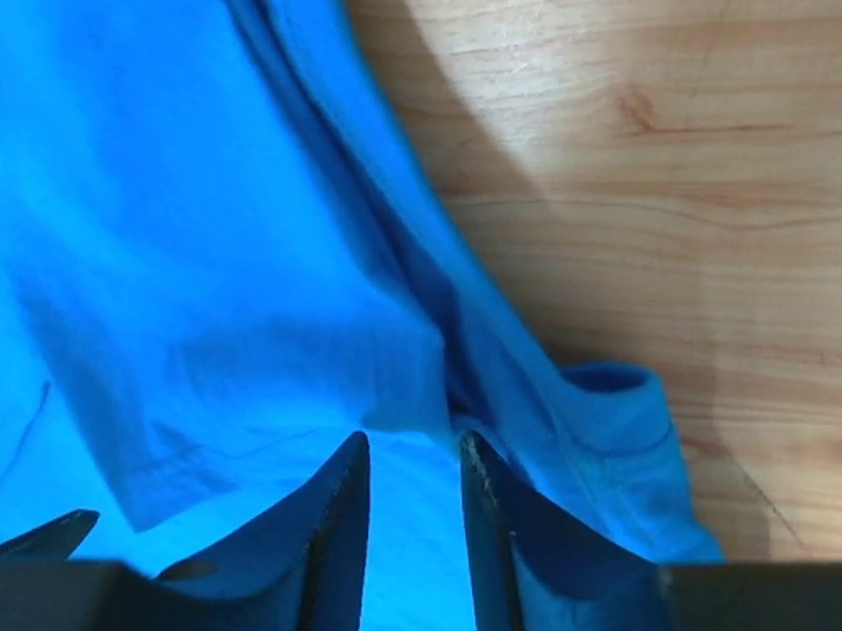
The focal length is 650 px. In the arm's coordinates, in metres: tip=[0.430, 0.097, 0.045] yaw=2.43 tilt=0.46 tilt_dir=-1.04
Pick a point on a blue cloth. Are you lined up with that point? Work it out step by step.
Blue cloth: pixel (181, 258)
Where the gripper would land: (427, 426)
Error right in the picture ≈ -0.072 m
Error up in the picture ≈ 0.024 m
Picture right, in the arm's axes = (cos(yaw), sin(yaw)) = (cos(2.43), sin(2.43)) = (-0.757, 0.653)
Picture up, in the arm's axes = (-sin(yaw), cos(yaw)) = (-0.653, -0.757)
Move = error right * picture right + error up * picture up = -0.072 * (-0.757, 0.653) + 0.024 * (-0.653, -0.757) = (0.039, -0.065) m
New position = tip + move = (0.430, 0.097) + (0.039, -0.065) = (0.469, 0.032) m
Distance to move = sqrt(0.039^2 + (-0.065)^2) = 0.076 m
Lined up (within 0.02 m)? 0.076 >= 0.02, so no
